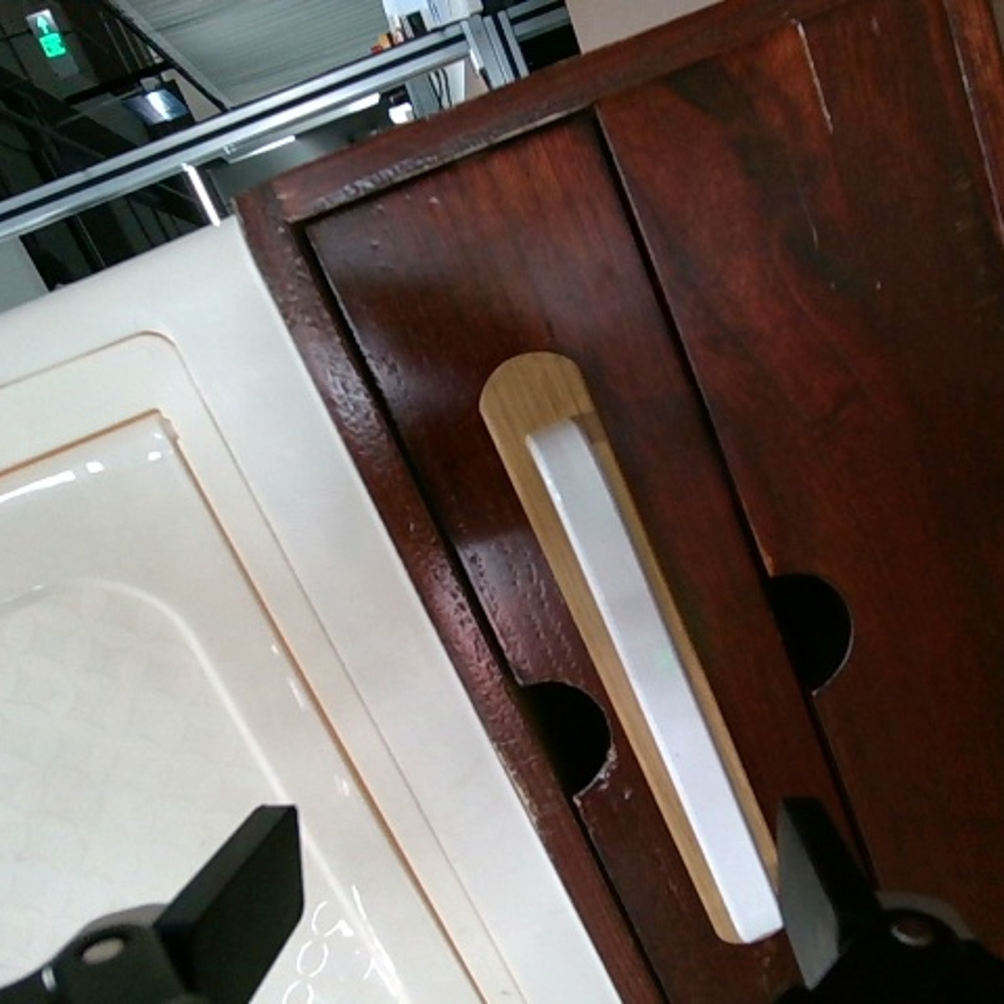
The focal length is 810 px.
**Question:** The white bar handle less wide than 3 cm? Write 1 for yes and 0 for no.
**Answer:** 1

